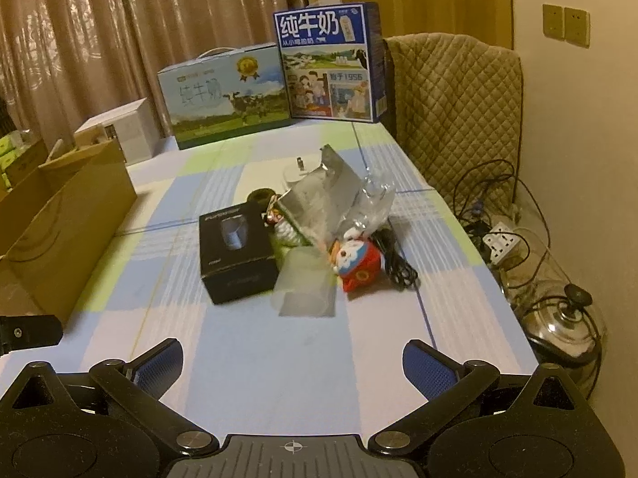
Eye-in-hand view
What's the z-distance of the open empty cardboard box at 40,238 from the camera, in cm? About 33.5 cm
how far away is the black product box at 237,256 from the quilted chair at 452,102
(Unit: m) About 0.743 m
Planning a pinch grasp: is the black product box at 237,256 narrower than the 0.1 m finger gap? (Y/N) Y
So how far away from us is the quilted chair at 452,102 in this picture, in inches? About 29.3 in
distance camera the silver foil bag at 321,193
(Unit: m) About 0.398 m
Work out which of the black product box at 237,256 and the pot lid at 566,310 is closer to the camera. The black product box
